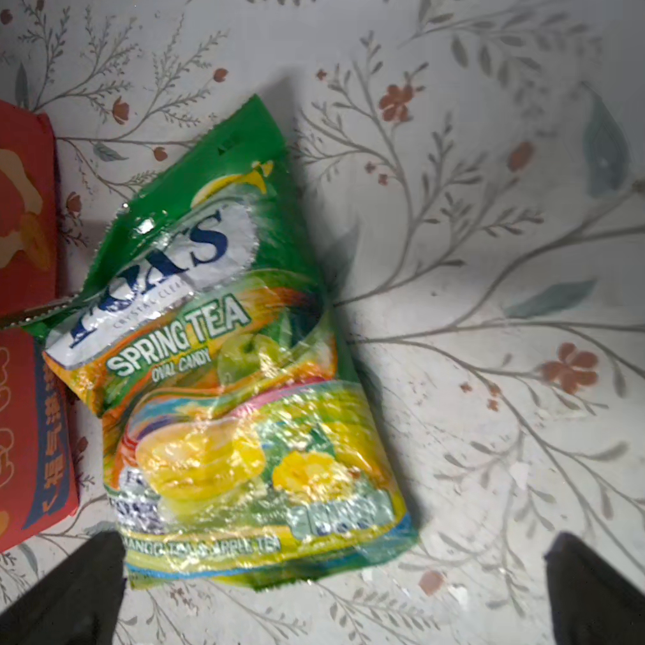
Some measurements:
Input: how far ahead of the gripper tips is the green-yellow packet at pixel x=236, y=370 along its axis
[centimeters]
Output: roughly 6.8 cm
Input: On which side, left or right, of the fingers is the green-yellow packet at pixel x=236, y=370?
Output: left
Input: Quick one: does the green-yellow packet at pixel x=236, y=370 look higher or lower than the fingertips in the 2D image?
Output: higher
